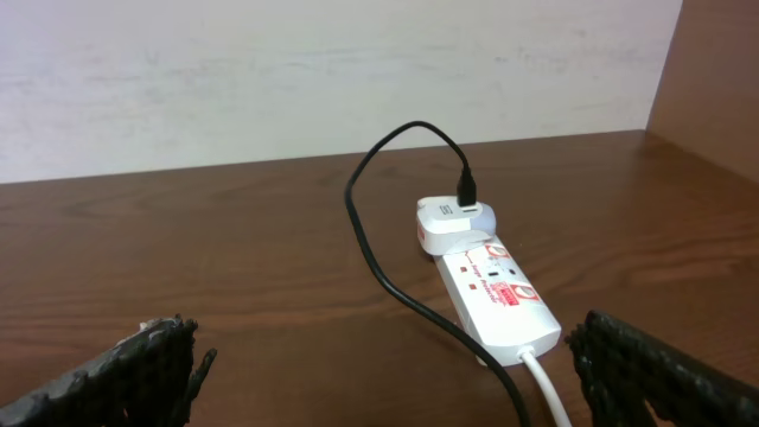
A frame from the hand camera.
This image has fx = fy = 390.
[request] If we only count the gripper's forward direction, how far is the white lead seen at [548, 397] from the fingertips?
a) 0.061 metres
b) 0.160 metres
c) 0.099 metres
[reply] c) 0.099 metres
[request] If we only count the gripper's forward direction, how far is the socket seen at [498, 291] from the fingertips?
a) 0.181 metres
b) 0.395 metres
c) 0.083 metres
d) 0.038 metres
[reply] a) 0.181 metres
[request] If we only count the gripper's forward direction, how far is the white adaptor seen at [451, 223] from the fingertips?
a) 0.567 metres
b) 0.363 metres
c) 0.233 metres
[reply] c) 0.233 metres
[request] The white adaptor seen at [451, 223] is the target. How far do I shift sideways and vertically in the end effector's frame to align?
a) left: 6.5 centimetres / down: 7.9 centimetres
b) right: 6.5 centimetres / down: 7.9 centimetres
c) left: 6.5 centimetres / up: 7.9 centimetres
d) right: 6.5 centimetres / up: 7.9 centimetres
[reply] b) right: 6.5 centimetres / down: 7.9 centimetres
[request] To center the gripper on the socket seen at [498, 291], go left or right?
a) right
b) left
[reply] a) right
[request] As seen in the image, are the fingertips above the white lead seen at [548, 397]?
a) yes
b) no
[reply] a) yes
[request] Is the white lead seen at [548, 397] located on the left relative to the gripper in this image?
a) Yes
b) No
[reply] b) No
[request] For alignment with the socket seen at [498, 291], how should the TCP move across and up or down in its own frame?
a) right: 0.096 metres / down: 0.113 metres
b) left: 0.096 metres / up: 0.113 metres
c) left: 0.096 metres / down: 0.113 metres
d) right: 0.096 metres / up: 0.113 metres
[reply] a) right: 0.096 metres / down: 0.113 metres
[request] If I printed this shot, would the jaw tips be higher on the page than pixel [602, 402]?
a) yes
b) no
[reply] a) yes
